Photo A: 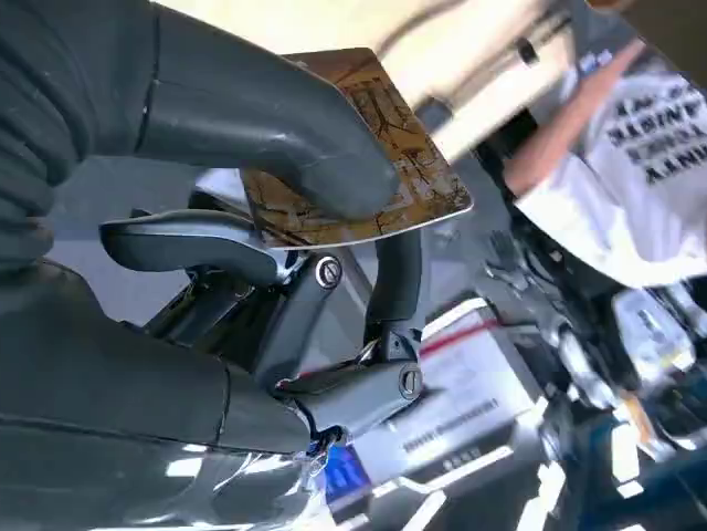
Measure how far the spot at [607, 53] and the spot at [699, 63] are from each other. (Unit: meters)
0.332 meters

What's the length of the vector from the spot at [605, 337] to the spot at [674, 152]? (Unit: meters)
1.229 meters

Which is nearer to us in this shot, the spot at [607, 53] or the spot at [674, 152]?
the spot at [607, 53]

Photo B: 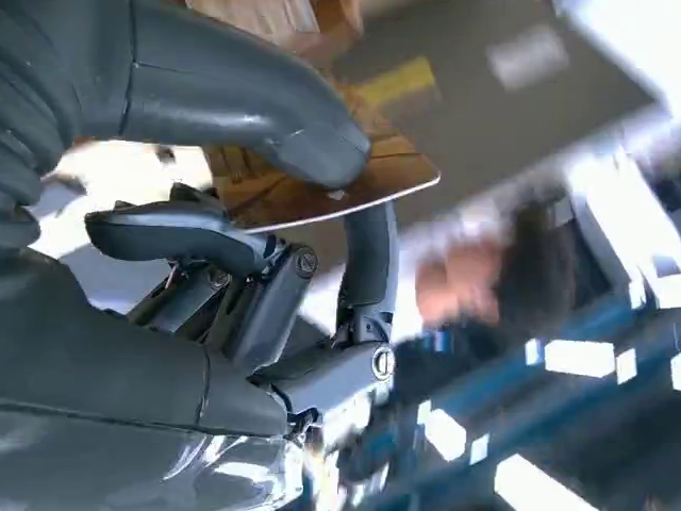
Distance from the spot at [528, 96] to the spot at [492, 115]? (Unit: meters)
0.037 meters

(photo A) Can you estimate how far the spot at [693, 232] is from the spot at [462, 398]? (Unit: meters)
2.728 meters

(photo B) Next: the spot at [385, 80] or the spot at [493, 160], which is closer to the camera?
the spot at [493, 160]

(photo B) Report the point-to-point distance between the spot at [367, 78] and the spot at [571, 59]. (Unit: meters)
0.180 meters

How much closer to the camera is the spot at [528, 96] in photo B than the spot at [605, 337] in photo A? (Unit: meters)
1.464 meters

